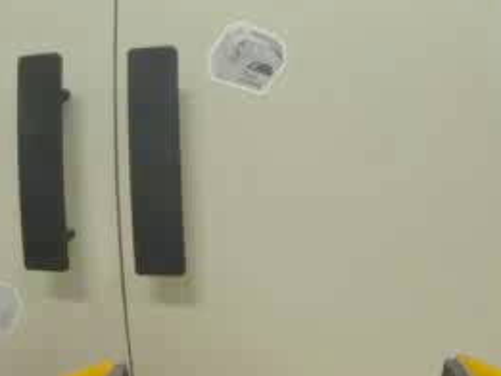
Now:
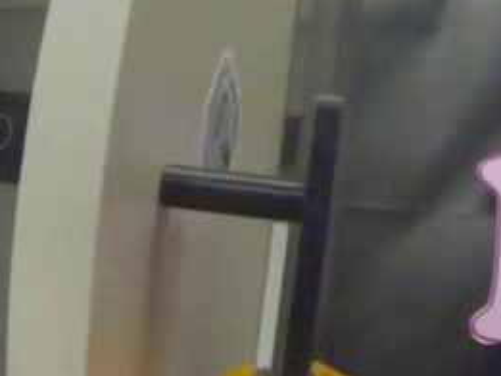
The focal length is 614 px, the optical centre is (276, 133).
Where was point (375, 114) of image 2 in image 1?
hidden
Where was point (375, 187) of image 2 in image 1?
hidden
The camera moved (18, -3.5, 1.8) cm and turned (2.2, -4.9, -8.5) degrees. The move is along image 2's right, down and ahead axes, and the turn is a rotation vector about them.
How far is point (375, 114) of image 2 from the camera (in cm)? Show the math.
Match in image 1: hidden, so can't triangulate
Depth ≈ 88.5 cm
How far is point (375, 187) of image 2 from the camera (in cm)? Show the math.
Match in image 1: hidden, so can't triangulate
Depth ≈ 86.9 cm
